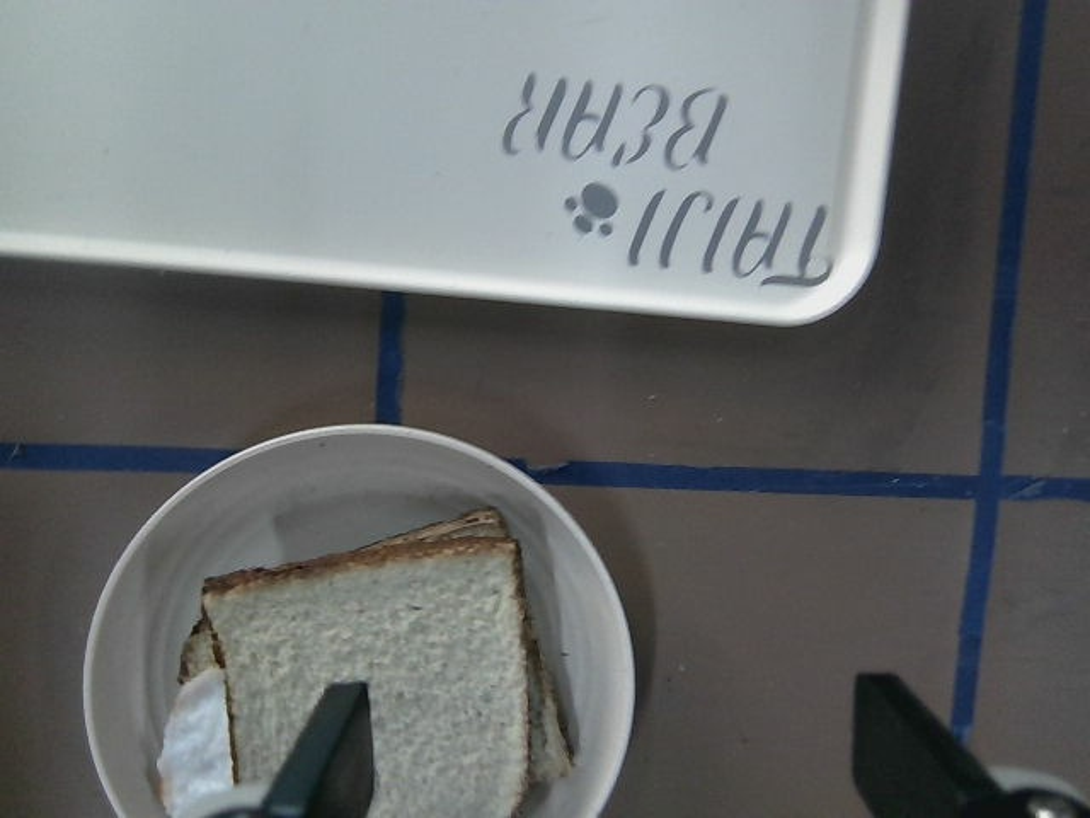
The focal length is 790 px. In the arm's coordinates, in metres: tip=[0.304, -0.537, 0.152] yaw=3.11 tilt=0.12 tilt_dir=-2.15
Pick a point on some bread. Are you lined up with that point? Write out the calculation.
Bread: pixel (421, 621)
Where the gripper would land: (559, 559)
Offset right in the image ≈ -0.050 m
Offset up in the image ≈ -0.018 m
Image right, in the arm's axes = (cos(yaw), sin(yaw)) = (cos(3.11), sin(3.11)) = (-1.000, 0.032)
Image up, in the arm's axes = (-sin(yaw), cos(yaw)) = (-0.032, -1.000)
Move = offset right * image right + offset up * image up = -0.050 * (-1.000, 0.032) + (-0.018) * (-0.032, -1.000) = (0.051, 0.016) m
Target = tip + move = (0.304, -0.537) + (0.051, 0.016) = (0.355, -0.521) m
Length of the move = sqrt(0.051^2 + 0.016^2) = 0.053 m
Lined up (within 0.02 m)? 0.053 >= 0.02, so no
